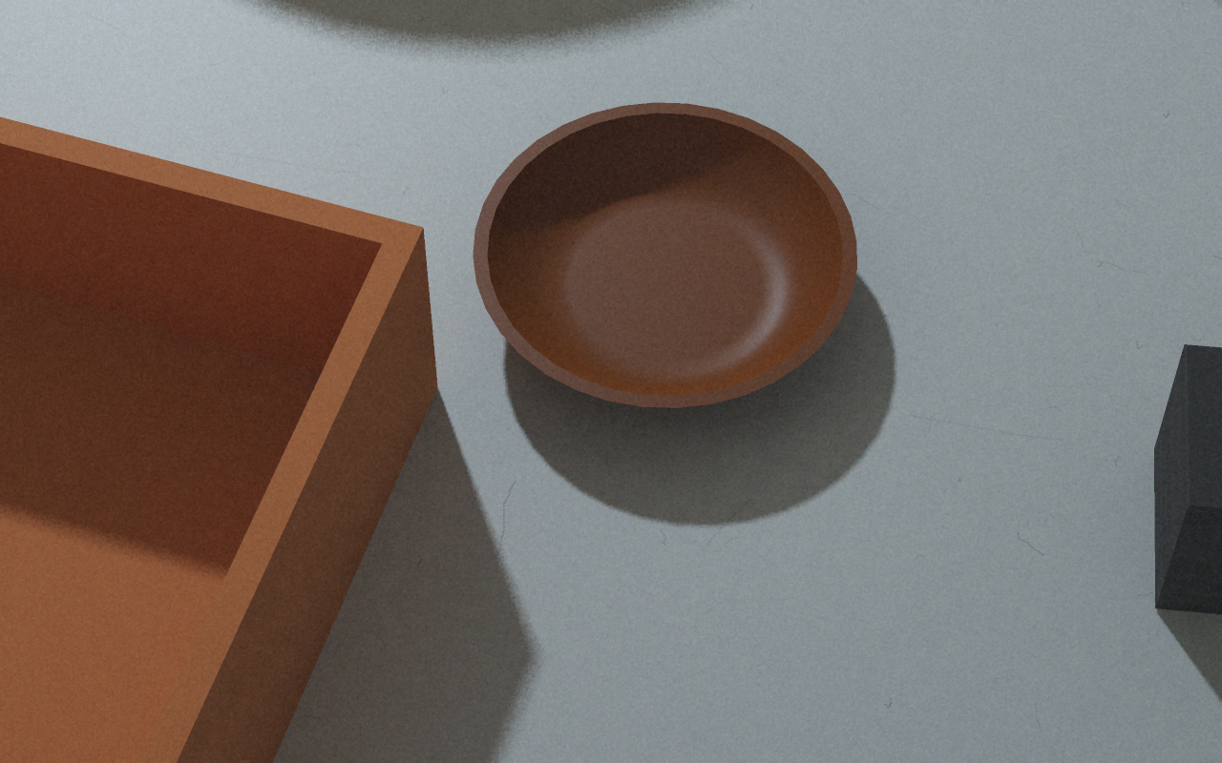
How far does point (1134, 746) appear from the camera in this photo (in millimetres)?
531

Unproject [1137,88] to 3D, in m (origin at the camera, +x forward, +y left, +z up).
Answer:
(0.625, -0.117, 0.065)

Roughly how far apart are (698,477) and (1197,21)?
0.169m

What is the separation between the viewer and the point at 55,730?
20.87 inches

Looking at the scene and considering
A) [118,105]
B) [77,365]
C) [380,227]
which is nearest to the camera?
[380,227]

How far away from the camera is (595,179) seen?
601mm

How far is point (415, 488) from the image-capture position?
1.852 ft

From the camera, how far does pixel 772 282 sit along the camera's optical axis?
23.19 inches

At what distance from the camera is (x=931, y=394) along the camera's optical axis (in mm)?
578

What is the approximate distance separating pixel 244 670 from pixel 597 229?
14.5 centimetres

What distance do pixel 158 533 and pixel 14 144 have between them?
81 millimetres

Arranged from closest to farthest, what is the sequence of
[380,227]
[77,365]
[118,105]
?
[380,227], [77,365], [118,105]

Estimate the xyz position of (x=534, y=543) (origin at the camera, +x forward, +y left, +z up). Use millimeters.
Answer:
(557, 15, -32)

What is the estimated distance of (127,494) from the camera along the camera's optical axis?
0.560m

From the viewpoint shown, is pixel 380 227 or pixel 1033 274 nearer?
pixel 380 227

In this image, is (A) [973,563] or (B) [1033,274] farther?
(B) [1033,274]

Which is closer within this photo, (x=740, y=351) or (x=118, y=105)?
(x=740, y=351)

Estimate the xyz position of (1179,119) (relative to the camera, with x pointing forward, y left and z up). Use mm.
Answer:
(620, -126, 58)

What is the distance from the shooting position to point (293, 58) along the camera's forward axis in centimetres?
63.0

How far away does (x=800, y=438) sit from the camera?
57.1 centimetres

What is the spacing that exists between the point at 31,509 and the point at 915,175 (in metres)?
0.202

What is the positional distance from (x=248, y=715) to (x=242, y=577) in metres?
0.030

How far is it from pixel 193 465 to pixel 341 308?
45 mm
